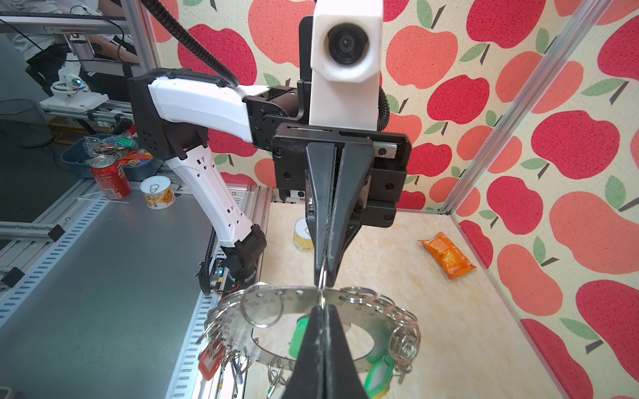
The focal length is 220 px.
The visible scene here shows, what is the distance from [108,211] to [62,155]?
239 mm

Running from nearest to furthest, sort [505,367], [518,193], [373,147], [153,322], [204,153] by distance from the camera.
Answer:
1. [373,147]
2. [204,153]
3. [153,322]
4. [505,367]
5. [518,193]

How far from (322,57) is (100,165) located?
30.75 inches

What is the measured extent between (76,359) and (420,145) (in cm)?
95.8

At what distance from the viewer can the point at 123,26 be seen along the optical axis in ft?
1.972

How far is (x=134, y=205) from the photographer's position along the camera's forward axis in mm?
669

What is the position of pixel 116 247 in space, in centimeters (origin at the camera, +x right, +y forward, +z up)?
(-52.7, 57.2, -13.9)

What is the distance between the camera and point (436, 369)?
0.500 m

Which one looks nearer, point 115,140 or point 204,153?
point 204,153

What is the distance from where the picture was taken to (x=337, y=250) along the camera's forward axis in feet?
0.382

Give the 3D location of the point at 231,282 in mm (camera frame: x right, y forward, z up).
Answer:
(-224, 547, -212)

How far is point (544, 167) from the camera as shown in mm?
619

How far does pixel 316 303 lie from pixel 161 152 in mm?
379

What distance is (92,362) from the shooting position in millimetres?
413

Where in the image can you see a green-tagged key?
(297, 337)

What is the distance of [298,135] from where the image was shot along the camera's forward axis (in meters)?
0.159

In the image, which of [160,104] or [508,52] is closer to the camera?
[160,104]

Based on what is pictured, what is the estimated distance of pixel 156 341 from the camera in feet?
1.476

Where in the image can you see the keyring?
(294, 297)
